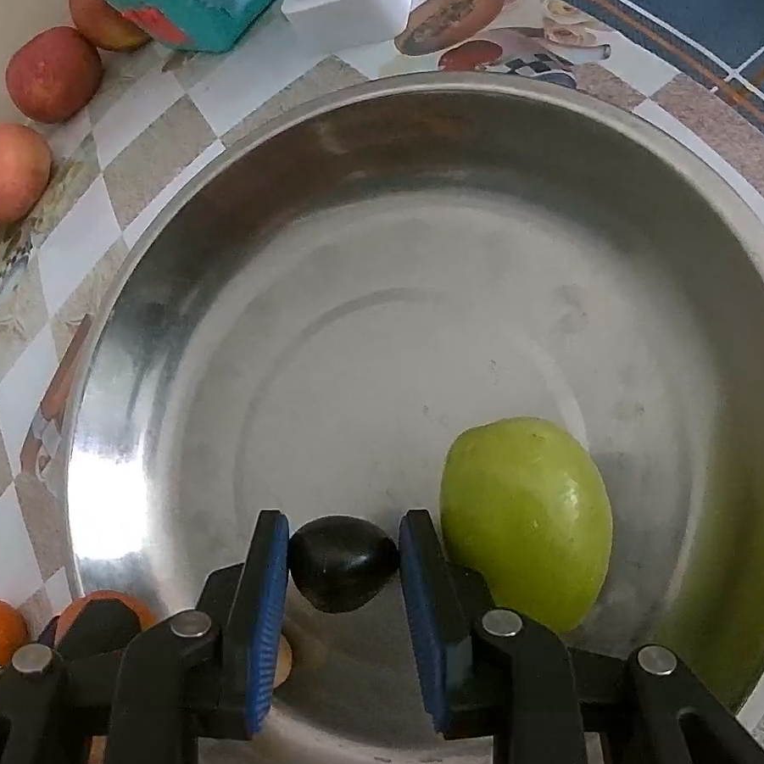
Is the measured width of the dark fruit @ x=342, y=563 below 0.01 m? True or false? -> False.
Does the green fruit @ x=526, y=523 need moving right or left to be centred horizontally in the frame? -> Left.
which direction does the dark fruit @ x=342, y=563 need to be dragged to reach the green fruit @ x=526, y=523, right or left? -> Right.
